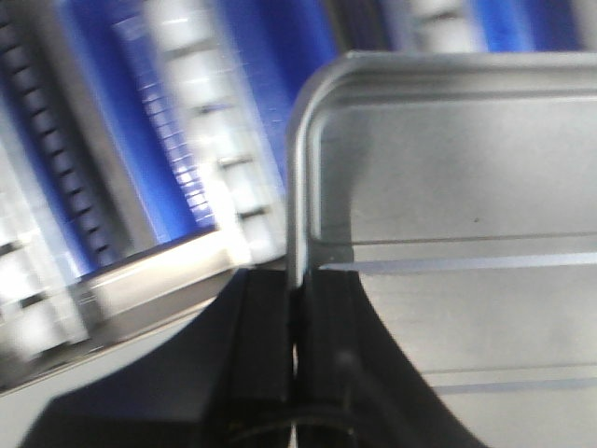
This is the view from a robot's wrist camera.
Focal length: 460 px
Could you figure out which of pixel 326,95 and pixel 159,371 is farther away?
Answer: pixel 326,95
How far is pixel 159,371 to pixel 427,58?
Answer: approx. 3.5 in
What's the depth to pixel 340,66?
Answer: approx. 4.2 in
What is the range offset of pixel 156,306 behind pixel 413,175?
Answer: approx. 6.5 in
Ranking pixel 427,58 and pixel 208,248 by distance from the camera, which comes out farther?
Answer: pixel 208,248
